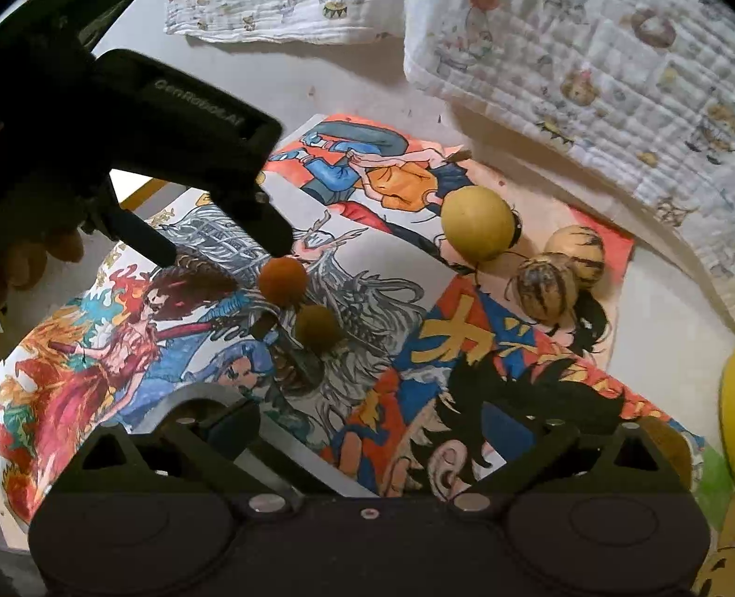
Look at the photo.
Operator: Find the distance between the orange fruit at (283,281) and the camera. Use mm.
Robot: 223
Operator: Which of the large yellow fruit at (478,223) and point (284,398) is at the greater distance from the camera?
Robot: large yellow fruit at (478,223)
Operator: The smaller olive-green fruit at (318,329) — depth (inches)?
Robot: 8.1
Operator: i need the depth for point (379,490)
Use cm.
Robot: 16.8
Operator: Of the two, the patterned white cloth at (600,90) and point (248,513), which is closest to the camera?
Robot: point (248,513)
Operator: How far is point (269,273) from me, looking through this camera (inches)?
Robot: 8.8
